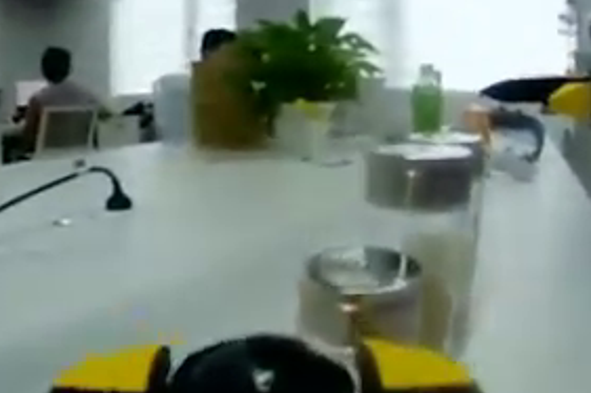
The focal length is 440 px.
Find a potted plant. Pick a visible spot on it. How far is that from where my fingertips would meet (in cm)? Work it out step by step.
Where the fingertips would meet: at (257, 322), depth ~ 12.4 cm
Potted plant: at (303, 66), depth ~ 105.8 cm
Forward = object depth - fingertip depth = 105.8 - 12.4 = 93.4 cm
Right of the fingertips ~ 9.4 cm
Down from the fingertips ~ -26.5 cm
Distance = sqrt(forward**2 + right**2 + down**2) = sqrt(93.4**2 + 9.4**2 + (-26.5)**2) = 97.5 cm
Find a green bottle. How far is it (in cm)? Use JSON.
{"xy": [425, 97], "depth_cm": 85.7}
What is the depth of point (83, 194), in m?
0.66
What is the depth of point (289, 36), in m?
1.07
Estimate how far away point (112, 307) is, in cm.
29.3
